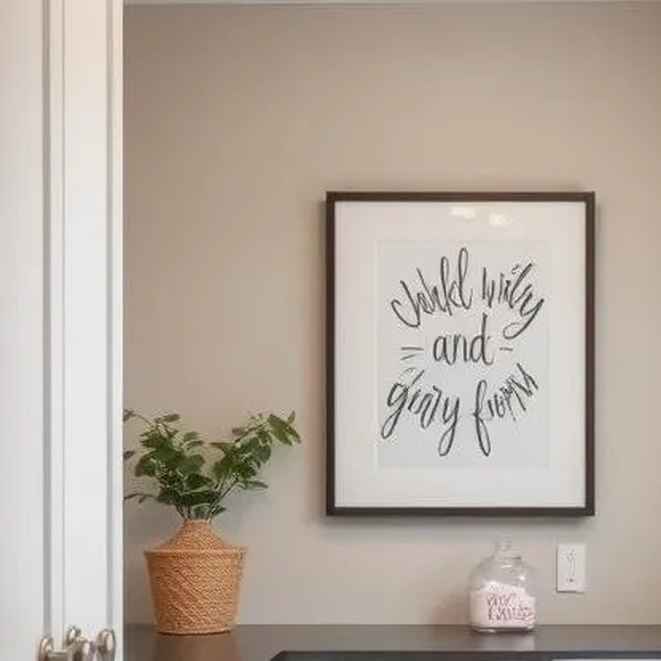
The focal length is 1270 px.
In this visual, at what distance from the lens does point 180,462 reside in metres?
2.97

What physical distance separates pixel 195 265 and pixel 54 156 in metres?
1.77

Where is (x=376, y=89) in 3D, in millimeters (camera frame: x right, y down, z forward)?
(120, -583, 3271)

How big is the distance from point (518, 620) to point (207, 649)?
740 mm

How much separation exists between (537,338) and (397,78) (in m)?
0.73

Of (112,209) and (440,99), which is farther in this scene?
(440,99)

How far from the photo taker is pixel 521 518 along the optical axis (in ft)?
10.1

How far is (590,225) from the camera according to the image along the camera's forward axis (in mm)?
3129

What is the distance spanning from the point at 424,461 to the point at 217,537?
54 centimetres

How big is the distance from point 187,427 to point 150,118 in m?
0.77

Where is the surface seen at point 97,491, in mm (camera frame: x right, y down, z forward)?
(-291, 204, 1614)

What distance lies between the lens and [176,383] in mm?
3221

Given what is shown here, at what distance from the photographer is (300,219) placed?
324 cm

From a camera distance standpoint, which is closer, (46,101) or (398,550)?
(46,101)

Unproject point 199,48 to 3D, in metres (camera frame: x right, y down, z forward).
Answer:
(-0.32, -0.68, 3.33)

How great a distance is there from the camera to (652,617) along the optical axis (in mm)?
3028

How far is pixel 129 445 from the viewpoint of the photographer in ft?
10.5

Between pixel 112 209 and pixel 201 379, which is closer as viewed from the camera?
pixel 112 209

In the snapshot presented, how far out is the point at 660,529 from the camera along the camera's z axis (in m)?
3.05

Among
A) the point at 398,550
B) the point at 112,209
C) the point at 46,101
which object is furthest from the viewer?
the point at 398,550

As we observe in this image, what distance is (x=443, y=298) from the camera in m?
3.15

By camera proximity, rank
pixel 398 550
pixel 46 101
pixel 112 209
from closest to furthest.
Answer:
pixel 46 101 → pixel 112 209 → pixel 398 550

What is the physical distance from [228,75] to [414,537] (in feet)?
4.04
